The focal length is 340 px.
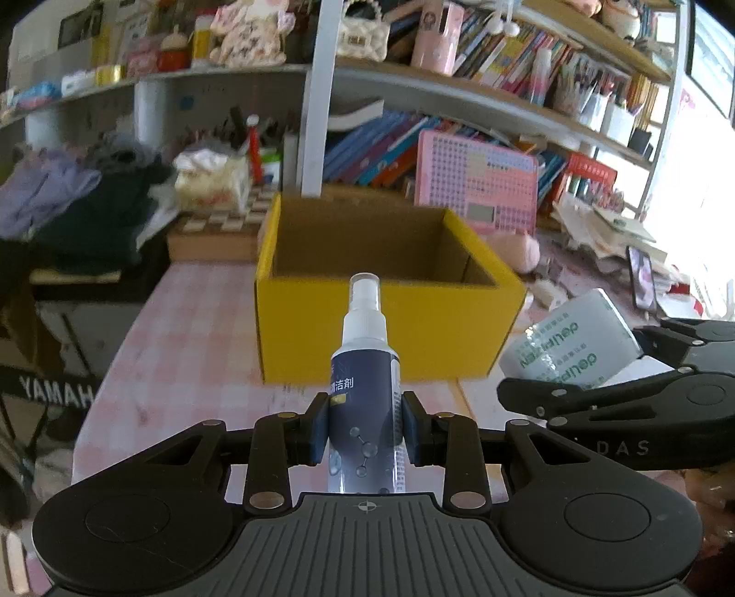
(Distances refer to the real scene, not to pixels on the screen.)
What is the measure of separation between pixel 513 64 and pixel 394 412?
0.83 metres

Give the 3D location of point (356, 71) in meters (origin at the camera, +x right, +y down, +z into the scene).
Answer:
(-0.025, -0.507, 0.578)

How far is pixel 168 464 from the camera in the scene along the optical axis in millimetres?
72

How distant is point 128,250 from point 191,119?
0.59 meters

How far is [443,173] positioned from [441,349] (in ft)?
1.64

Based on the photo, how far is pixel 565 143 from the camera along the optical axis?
89.0 centimetres

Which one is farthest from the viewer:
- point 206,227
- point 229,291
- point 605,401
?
point 206,227

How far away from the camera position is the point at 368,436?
12.6cm

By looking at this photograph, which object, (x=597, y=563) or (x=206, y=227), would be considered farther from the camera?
(x=206, y=227)

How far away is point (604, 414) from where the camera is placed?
103 millimetres

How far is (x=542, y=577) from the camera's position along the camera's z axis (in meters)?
0.04

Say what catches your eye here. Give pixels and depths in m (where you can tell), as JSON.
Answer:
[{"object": "yellow cardboard box", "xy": [391, 317]}, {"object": "spray bottle", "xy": [365, 391], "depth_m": 0.135}, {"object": "pink checked tablecloth", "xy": [184, 331], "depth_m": 0.350}, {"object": "tape roll", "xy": [570, 342], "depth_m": 0.147}]

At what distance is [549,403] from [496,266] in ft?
0.75

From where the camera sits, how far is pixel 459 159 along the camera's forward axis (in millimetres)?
677

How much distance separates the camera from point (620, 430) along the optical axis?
0.296ft

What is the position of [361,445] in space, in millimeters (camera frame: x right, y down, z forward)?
(-3, 49, 124)

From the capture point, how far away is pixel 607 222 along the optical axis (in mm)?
651

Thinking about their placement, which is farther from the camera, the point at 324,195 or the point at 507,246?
the point at 324,195
